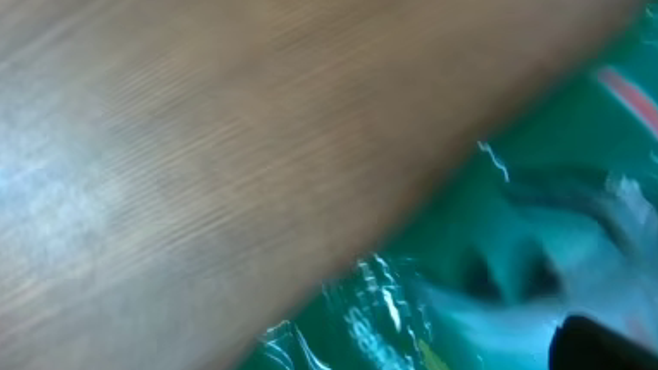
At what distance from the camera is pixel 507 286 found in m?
0.214

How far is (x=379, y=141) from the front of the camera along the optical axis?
22.8cm

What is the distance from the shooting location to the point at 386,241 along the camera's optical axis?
0.232m

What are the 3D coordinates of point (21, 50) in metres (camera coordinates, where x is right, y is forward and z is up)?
(-0.136, 0.230, 0.059)

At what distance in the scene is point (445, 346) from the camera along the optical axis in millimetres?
218

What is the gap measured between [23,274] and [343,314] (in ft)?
0.478

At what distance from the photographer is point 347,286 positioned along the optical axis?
23.1 cm

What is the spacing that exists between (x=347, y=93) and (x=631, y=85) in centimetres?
9.9

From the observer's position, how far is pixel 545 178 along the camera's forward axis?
0.674 feet

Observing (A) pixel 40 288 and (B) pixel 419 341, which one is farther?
(A) pixel 40 288

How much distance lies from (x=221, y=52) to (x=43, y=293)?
5.35 inches

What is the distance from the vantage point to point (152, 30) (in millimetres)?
226

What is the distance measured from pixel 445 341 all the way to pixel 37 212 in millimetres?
181

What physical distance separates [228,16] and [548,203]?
0.466ft

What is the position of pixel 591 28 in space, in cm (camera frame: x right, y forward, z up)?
(9.9, 21.9, 6.0)

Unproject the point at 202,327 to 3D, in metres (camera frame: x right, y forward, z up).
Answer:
(-0.056, 0.242, -0.062)

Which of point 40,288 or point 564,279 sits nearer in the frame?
point 564,279

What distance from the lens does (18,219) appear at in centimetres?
24.0

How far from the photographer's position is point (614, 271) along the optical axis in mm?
210
